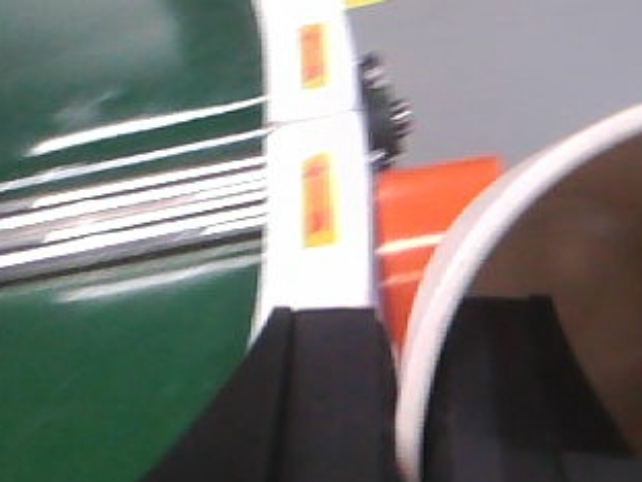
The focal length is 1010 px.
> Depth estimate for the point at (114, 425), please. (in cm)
approx. 58.1 centimetres
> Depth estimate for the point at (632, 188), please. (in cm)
approx. 18.0 centimetres
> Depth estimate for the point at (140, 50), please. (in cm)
approx. 83.2 centimetres
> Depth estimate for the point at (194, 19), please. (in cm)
approx. 85.0 centimetres
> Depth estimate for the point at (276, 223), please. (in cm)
approx. 60.9 centimetres
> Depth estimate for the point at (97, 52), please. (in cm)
approx. 84.0 centimetres
